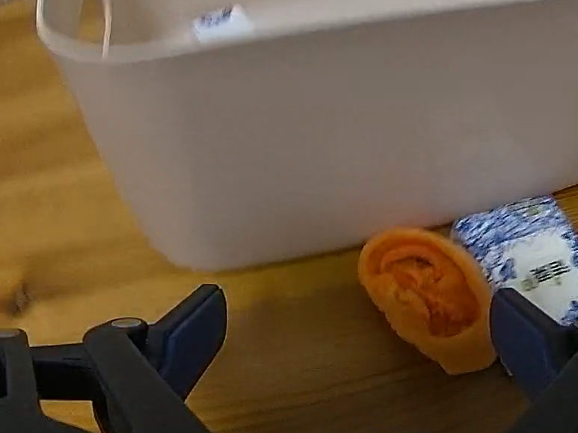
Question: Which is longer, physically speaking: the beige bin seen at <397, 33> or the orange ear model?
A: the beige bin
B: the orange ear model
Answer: A

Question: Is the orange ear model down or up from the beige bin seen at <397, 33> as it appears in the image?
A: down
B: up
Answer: A

